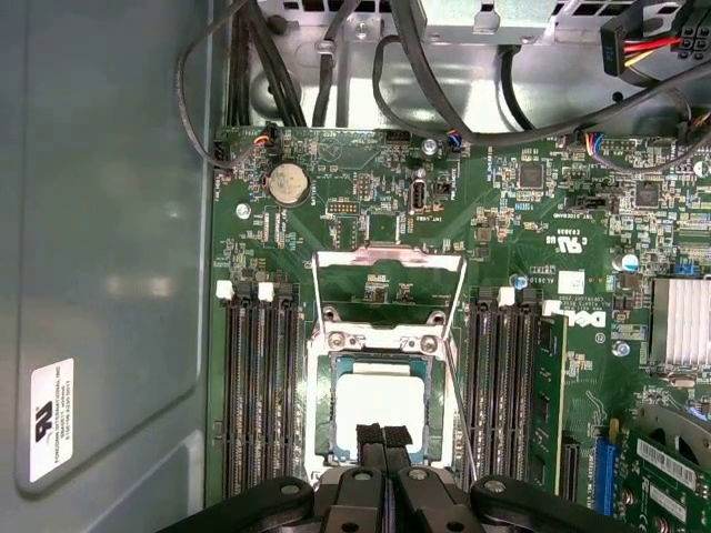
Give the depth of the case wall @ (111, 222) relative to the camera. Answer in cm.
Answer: Roughly 14.7cm.
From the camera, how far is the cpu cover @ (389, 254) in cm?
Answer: Depth: 22.2cm.
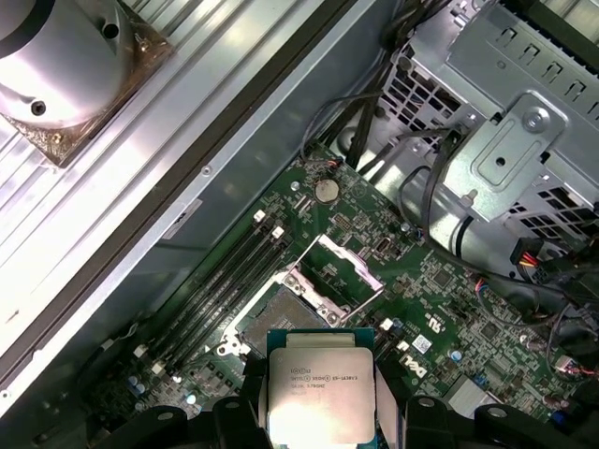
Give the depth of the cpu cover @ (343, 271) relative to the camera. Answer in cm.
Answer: Roughly 31.6cm.
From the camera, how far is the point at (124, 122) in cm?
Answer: Depth: 35.4cm.
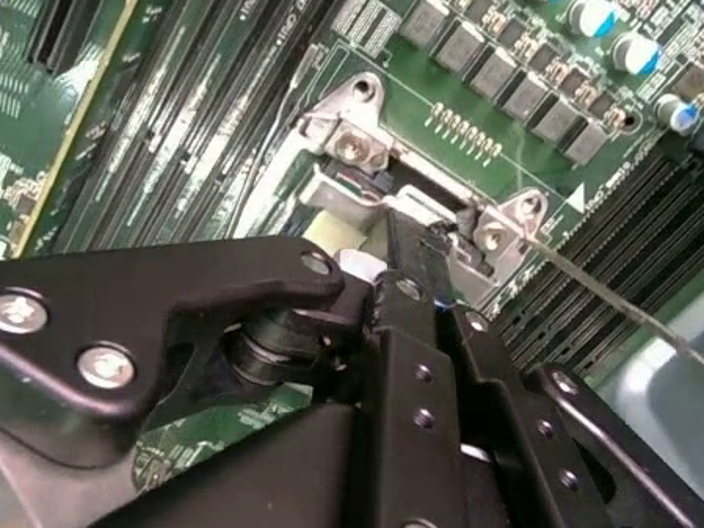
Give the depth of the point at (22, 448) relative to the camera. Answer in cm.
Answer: Roughly 6.5cm.
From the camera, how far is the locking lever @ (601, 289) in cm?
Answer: Depth: 18.1cm.
